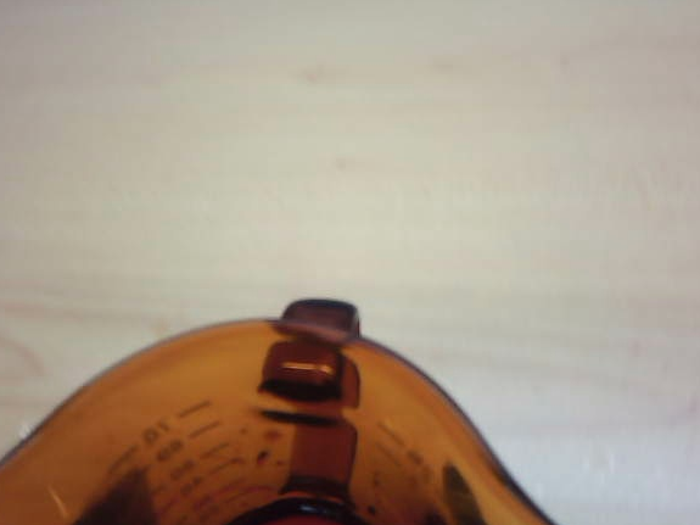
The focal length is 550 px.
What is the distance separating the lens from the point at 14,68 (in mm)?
360

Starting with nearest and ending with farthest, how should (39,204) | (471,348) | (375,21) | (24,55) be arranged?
1. (471,348)
2. (39,204)
3. (375,21)
4. (24,55)

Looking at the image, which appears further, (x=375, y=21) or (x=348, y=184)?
(x=375, y=21)

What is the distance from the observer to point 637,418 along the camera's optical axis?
145mm

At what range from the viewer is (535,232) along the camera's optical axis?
0.646 feet

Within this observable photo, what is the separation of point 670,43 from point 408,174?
162 mm

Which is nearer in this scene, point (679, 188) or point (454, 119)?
point (679, 188)

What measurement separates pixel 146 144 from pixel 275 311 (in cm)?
13.6

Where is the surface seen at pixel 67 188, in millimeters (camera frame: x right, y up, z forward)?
(-129, 34, 252)

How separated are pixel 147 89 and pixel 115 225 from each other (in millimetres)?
120

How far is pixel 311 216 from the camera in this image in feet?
0.71

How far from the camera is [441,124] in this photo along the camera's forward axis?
0.25 m

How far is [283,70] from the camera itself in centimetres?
31.0

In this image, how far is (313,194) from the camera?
227mm

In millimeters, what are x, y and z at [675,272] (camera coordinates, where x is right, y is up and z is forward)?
(103, -3, 177)

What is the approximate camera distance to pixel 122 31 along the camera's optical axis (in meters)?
0.38

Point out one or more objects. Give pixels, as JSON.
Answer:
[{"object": "amber cup", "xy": [275, 464]}]

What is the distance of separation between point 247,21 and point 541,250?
26.9 centimetres
